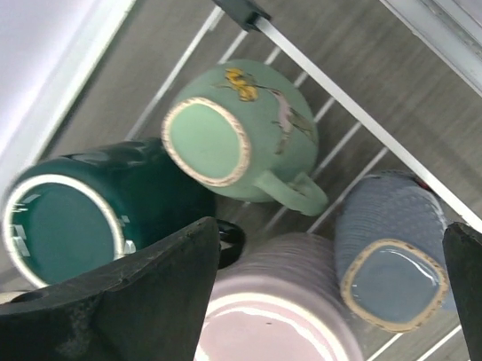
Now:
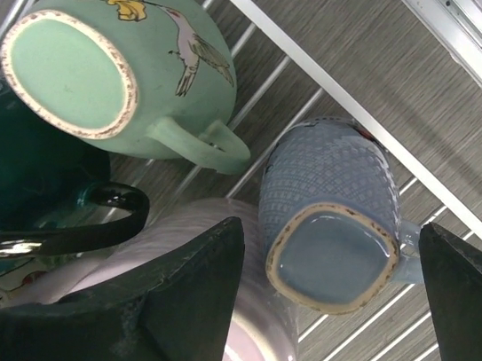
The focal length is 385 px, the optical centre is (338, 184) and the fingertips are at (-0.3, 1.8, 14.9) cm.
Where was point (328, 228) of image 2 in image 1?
[392, 259]
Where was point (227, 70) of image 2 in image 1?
[311, 133]
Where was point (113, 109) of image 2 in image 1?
[231, 165]
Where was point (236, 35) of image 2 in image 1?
[317, 104]
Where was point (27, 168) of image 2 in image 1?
[167, 206]
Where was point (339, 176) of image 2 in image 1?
[401, 219]
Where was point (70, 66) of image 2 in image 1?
[207, 134]
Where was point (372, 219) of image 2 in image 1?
[426, 253]
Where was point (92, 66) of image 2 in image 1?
[221, 135]
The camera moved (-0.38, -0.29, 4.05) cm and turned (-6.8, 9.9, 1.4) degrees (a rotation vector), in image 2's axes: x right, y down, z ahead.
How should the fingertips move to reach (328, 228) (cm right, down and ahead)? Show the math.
Match in image 1: (392, 259)
Lens distortion: small
Without the rotation = (392, 259) rotated by (6.8, -9.9, -1.4) degrees = (326, 211)
Shift in y = 211 - 228 = -17 px
Pixels from centre = 211 - 184 = 27 px
Depth = (focal length * move down - pixels from centre * move ahead) / shift = (385 * (-0.29) - 27 * 4.05) / (-17) = (-111.65 - 109.35) / (-17) = -221 / (-17) = 13.0 cm
Right of the camera = (x - centre x) * depth / focal length = (328 - 338) * 13.0 / 385 = -0.3 cm
Down from the camera = (y - centre y) * depth / focal length = (228 - 184) * 13.0 / 385 = 1.5 cm
Offset = (right, down, depth) - fingertips = (-0.3, 1.5, 13.0) - (-0.3, 1.8, 14.9) = (0.0, -0.3, -1.9) cm
Between the fingers? maybe
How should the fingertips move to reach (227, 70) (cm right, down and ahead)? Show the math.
Match in image 1: (311, 133)
Lens distortion: small
Without the rotation = (311, 133) rotated by (6.8, -9.9, -1.4) degrees = (239, 85)
Shift in y = 85 - 70 = 15 px
Pixels from centre = 85 - 184 = -99 px
Depth = (focal length * move down - pixels from centre * move ahead) / shift = (385 * (-0.29) - (-99) * 4.05) / 15 = (-111.65 - (-400.95)) / 15 = 289.3 / 15 = 19.3 cm
Right of the camera = (x - centre x) * depth / focal length = (227 - 338) * 19.3 / 385 = -5.6 cm
Down from the camera = (y - centre y) * depth / focal length = (70 - 184) * 19.3 / 385 = -5.7 cm
Offset = (right, down, depth) - fingertips = (-5.6, -5.7, 19.3) - (-0.3, 1.8, 14.9) = (-5.3, -7.5, 4.4) cm
Between the fingers? no
